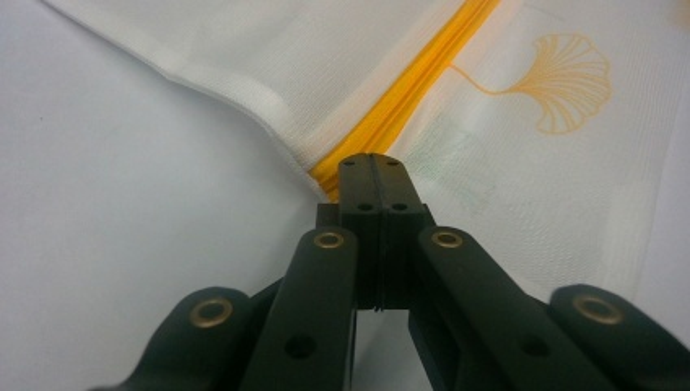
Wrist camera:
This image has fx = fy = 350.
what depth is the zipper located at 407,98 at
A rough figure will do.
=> 5 inches
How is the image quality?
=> Somewhat soft and grainy.
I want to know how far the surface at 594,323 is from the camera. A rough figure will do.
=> 2 inches
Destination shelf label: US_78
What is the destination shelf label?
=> The destination shelf label is US_78.
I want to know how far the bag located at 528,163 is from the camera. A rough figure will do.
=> 5 inches
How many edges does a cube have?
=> A cube has 12 edges.
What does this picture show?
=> A dark gripper with its jaws closed is at a white fabric item that has a yellow-orange strip and a printed leaf design, lying on a pale surface.
